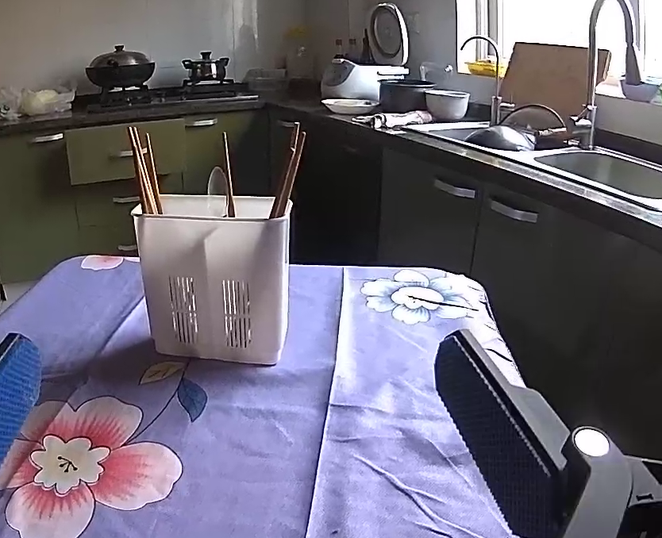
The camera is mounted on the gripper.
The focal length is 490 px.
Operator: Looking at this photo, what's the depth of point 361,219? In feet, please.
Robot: approximately 5.0 ft
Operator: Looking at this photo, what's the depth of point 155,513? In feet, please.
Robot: approximately 1.0 ft
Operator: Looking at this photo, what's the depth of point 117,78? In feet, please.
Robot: approximately 6.1 ft
